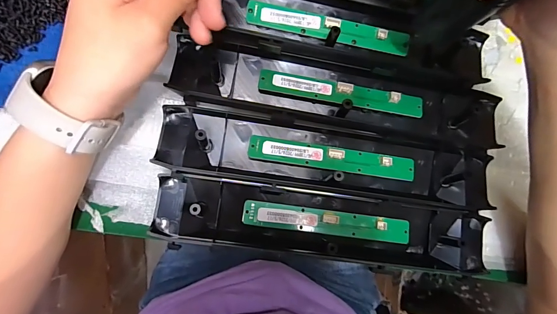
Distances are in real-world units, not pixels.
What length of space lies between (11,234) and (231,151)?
0.151 m

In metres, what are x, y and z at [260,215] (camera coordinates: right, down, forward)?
(-0.014, 0.047, 0.265)

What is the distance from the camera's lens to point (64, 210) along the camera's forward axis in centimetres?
23.8

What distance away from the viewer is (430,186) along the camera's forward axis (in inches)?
11.04

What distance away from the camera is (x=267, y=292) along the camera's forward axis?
1.278 feet

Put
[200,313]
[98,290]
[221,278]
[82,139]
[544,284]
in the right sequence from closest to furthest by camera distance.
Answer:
[82,139]
[544,284]
[200,313]
[221,278]
[98,290]

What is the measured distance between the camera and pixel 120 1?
0.578 ft

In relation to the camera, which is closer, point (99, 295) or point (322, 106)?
point (322, 106)

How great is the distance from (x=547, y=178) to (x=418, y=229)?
0.100 metres

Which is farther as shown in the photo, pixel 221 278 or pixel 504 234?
pixel 221 278

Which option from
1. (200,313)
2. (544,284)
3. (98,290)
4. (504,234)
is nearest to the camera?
(544,284)

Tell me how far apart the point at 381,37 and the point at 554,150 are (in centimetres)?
14.8

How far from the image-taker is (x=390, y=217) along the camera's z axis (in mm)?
273

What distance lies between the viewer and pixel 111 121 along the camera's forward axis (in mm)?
209

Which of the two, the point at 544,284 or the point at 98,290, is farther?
the point at 98,290

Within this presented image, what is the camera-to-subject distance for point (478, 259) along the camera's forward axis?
0.275m

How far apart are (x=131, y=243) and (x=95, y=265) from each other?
0.591 ft

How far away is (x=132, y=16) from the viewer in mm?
177

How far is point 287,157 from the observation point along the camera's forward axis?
0.859 feet

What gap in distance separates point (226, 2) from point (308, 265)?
13.84 inches

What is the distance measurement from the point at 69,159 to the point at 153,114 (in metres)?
0.074

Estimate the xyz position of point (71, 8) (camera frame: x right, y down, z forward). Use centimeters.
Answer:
(-11.1, -8.0, 17.8)

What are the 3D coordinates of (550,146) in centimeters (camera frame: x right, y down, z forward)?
(17.0, -0.7, 19.7)
